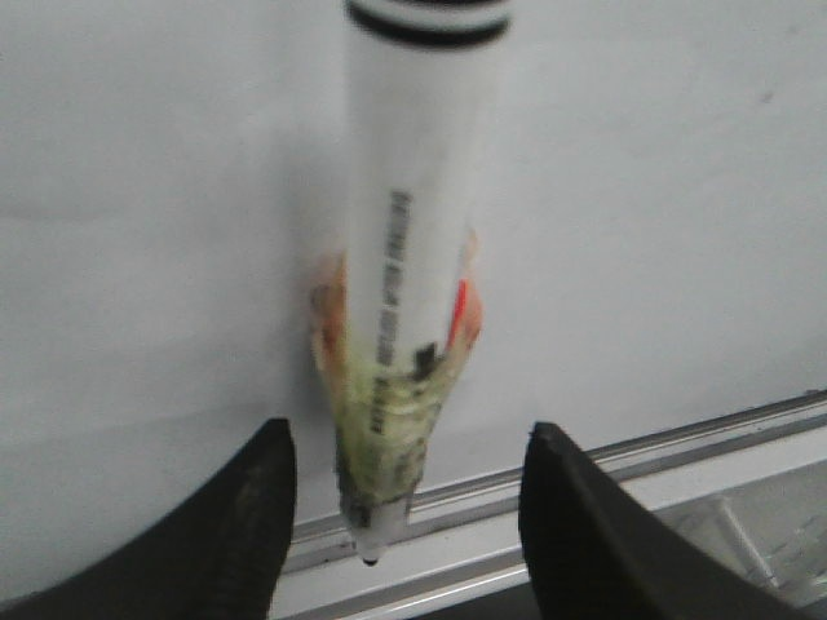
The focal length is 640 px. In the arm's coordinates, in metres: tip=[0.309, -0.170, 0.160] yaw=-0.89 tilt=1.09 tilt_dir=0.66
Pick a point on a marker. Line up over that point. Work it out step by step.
Marker: pixel (397, 310)
Where the gripper would land: (412, 465)
Gap right in the image ≈ -0.006 m
Gap up in the image ≈ 0.000 m
Image right, in the arm's axes = (cos(yaw), sin(yaw)) = (cos(-0.89), sin(-0.89)) = (0.629, -0.777)
Image up, in the arm's axes = (-sin(yaw), cos(yaw)) = (0.777, 0.629)
Move = gap right * image right + gap up * image up = -0.006 * (0.629, -0.777) + 0.000 * (0.777, 0.629) = (-0.004, 0.005) m
New position = tip + move = (0.309, -0.170) + (-0.004, 0.005) = (0.305, -0.165) m
Distance to move = sqrt((-0.004)^2 + 0.005^2) = 0.006 m
Lined up already (within 0.02 m)? 0.006 < 0.02, so yes
